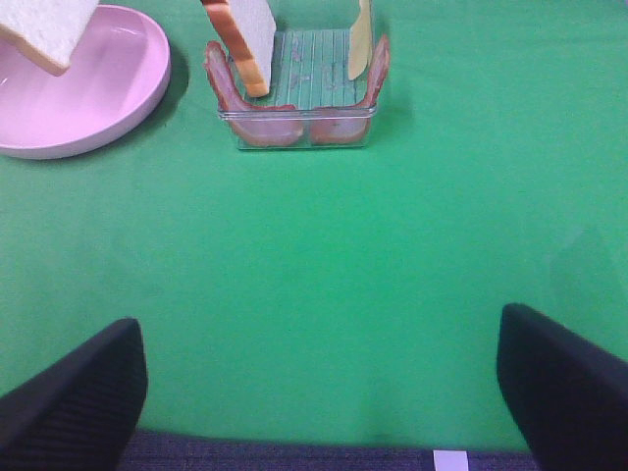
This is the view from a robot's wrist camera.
Specify the displacement of the fingertips to the bread at x=245, y=25, resolved along the gripper's left-right, up-down and forward-back axes. Give it in mm.
=> 52 mm to the left, then 76 mm up, then 364 mm forward
